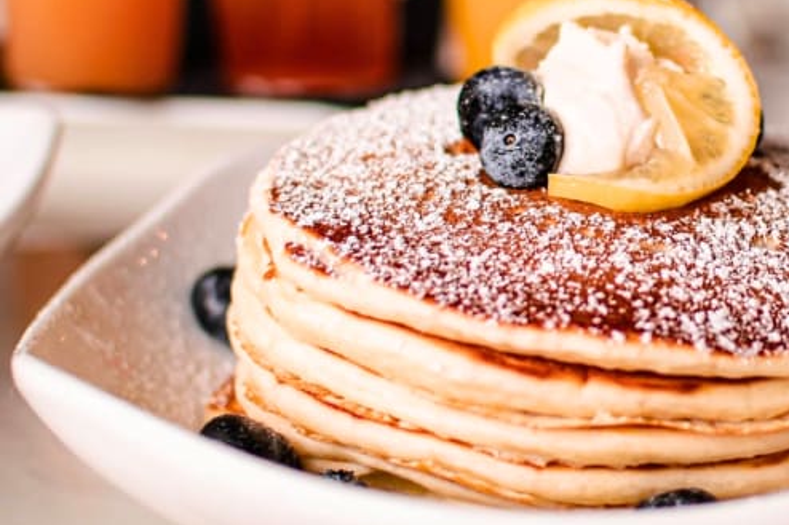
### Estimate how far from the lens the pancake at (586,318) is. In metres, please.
approximately 0.375 metres

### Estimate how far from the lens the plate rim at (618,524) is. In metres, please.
approximately 0.332 metres

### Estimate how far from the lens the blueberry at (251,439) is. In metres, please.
approximately 0.394 metres

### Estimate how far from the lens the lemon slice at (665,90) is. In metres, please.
approximately 0.425 metres

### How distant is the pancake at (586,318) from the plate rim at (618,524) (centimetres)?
approximately 5.1 centimetres

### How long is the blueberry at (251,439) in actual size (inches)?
approximately 0.7 inches

